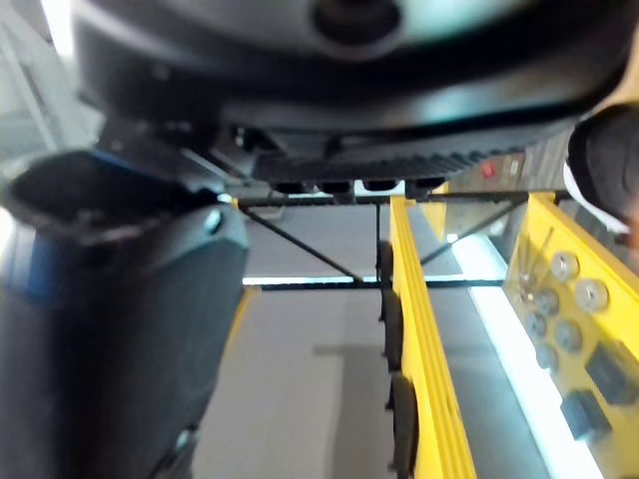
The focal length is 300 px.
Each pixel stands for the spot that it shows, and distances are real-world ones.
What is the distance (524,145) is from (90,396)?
0.090 meters

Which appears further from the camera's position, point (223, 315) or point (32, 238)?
point (223, 315)

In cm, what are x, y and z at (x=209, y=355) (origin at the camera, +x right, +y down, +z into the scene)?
(-3.0, 2.8, 7.7)

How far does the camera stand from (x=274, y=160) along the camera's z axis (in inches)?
2.64

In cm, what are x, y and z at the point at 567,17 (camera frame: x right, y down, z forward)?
(3.3, -3.2, 4.0)

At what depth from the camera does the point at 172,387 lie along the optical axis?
0.217 ft

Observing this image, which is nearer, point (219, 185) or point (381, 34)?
point (381, 34)

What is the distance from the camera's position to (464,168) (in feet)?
0.229

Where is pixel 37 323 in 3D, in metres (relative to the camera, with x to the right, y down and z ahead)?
(-0.042, 0.011, 0.043)

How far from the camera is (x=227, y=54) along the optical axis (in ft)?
0.144

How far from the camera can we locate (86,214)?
0.048 metres

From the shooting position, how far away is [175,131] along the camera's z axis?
0.056 m

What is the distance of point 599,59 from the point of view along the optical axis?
0.044m

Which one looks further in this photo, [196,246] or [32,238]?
[196,246]

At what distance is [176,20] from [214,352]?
0.071m

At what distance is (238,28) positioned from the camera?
0.041 m

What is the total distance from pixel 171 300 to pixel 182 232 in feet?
0.046

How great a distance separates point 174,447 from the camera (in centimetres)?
7.4

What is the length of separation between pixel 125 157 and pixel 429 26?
0.055 metres

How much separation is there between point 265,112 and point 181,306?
43 mm

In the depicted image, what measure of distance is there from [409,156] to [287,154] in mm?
26
